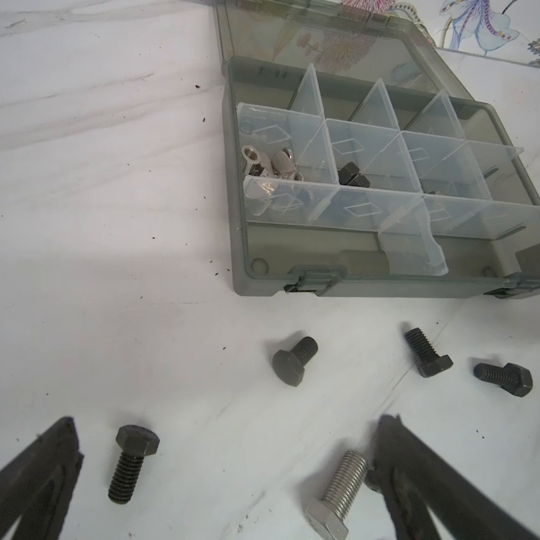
Laterally, the threaded shank seen at x=347, y=479 lies away from the gripper tips by 7.7 cm to the right.
Relative to my fingers, the short black hex-head screw seen at x=137, y=441 is on my left.
To be aimed dead at the short black hex-head screw seen at x=137, y=441, I should move in my camera view down.
